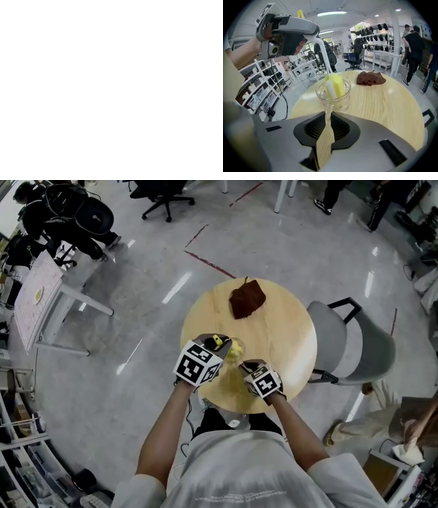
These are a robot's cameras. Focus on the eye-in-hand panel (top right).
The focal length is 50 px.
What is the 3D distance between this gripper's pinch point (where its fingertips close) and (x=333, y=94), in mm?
39

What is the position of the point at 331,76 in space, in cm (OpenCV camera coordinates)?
(0.4, -2.2, 11.1)

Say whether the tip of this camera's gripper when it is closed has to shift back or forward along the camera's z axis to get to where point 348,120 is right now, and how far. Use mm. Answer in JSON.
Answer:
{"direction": "back", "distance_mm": 38}

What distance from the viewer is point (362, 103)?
0.15 meters

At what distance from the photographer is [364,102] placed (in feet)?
0.50

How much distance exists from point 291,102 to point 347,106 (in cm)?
184.0

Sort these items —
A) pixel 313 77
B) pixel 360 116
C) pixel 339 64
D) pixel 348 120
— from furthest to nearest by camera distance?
pixel 339 64 > pixel 313 77 > pixel 360 116 > pixel 348 120

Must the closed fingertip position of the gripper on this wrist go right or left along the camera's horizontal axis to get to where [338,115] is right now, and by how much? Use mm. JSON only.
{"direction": "right", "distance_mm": 24}

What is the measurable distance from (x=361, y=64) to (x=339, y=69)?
1.23 m

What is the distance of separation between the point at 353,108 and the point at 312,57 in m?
2.02

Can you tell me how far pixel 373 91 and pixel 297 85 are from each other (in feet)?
8.51

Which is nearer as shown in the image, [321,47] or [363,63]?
[321,47]

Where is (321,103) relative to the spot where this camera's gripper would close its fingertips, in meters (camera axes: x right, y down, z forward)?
(-0.026, 0.017, 0.088)

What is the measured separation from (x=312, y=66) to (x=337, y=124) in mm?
1323

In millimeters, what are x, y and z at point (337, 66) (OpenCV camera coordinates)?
(461, -1123, 2771)

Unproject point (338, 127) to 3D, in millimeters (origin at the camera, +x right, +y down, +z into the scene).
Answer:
(16, 74, 76)

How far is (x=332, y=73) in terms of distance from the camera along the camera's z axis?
113mm

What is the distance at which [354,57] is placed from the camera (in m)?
1.46

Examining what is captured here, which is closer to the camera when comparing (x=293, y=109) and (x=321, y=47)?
(x=321, y=47)

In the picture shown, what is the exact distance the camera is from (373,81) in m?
0.18

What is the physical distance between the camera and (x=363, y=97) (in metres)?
0.17

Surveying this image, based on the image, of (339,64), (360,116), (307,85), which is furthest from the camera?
(339,64)

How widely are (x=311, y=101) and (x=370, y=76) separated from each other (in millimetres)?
292

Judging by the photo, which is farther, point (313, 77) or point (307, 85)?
point (313, 77)

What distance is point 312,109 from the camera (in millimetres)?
181

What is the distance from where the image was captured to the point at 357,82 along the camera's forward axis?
9.03 inches

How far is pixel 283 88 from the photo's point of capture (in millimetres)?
2025
